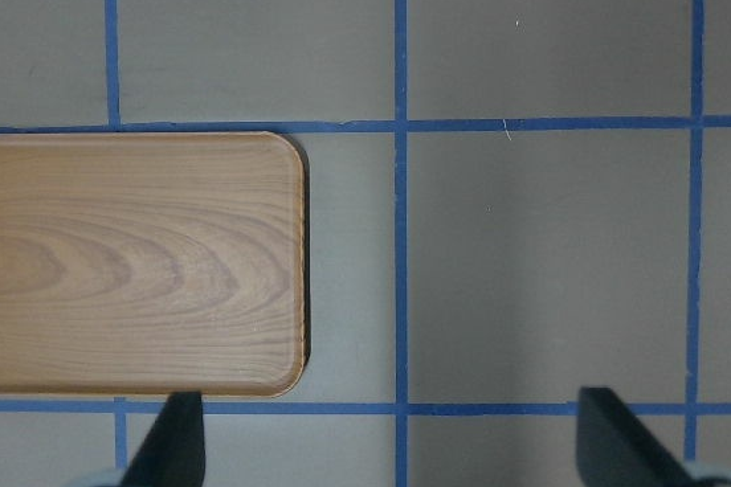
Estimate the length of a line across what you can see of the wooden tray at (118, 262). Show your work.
Real size ≈ 22.2 cm
Opposite edges: (122, 134), (124, 392)
Size in the image = √((124 - 122)² + (392 - 134)²) = 258 px
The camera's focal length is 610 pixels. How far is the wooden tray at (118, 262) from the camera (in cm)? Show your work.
Depth = focal length × real size / size in the image = 610 × 22.2 / 258 = 52.5 cm
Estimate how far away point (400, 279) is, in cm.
51.8
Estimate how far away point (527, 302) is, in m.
0.52
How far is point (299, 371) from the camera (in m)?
0.52
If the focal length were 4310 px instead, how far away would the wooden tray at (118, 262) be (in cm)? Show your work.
Depth = focal length × real size / size in the image = 4310 × 22.2 / 258 = 370.9 cm
